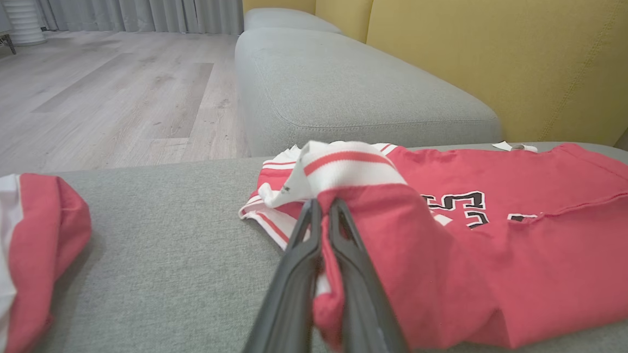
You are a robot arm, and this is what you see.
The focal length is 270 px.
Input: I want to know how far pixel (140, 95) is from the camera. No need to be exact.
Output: 55 inches
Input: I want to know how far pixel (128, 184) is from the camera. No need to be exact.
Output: 10 inches
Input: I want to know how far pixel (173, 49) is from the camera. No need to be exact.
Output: 91 inches
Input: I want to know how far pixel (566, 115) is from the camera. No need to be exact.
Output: 22 inches
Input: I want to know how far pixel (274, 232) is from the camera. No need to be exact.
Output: 7 inches
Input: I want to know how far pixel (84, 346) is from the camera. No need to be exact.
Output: 5 inches
